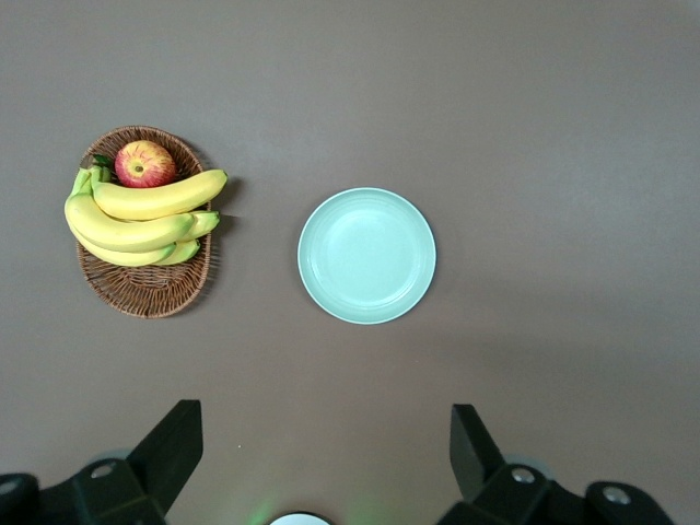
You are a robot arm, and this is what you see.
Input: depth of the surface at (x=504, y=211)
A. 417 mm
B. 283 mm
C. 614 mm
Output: C
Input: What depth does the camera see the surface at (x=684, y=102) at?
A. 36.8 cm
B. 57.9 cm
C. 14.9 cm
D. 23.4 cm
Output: B
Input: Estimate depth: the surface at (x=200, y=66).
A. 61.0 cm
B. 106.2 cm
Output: A
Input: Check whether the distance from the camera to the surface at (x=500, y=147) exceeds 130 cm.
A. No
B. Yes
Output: A
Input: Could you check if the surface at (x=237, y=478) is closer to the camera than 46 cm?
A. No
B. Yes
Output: A
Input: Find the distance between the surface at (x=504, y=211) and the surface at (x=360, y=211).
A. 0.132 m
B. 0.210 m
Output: B
